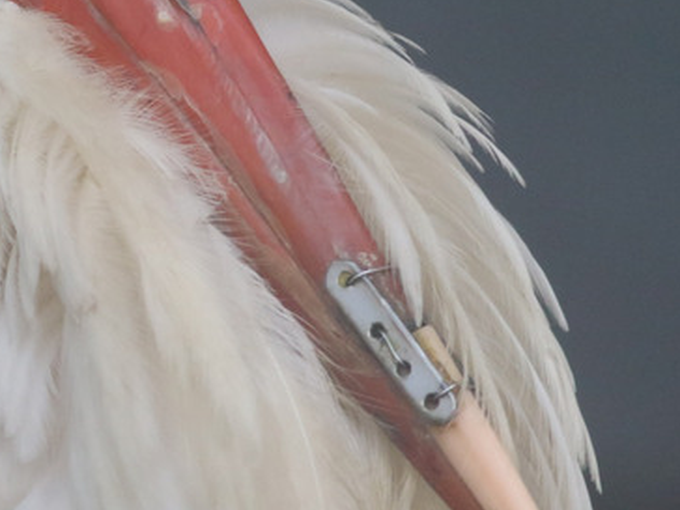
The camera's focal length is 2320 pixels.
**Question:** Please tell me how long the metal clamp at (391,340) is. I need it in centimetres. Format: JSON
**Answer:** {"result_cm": 3.6}

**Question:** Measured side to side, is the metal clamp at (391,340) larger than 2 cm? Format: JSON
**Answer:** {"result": false}

